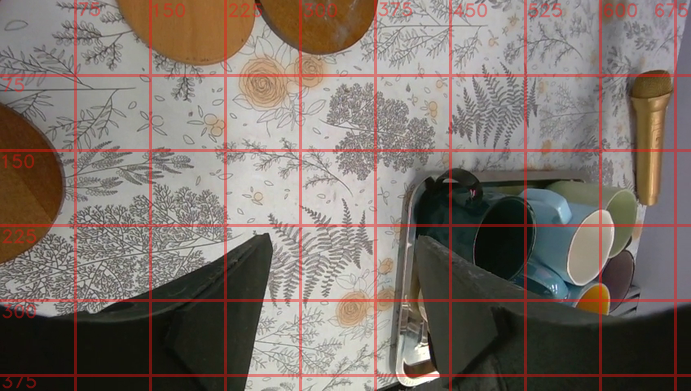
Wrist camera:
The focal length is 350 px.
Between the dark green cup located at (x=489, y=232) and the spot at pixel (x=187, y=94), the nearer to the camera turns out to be the spot at pixel (x=187, y=94).
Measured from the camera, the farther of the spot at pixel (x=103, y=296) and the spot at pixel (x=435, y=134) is the spot at pixel (x=435, y=134).
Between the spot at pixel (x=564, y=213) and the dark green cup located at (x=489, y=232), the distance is 7 cm.
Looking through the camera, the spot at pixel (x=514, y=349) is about 6 cm away.
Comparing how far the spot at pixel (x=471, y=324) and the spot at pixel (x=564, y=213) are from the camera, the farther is the spot at pixel (x=564, y=213).
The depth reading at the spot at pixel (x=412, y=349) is 42 cm.
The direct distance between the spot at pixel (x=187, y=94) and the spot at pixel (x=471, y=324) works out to 25 cm.
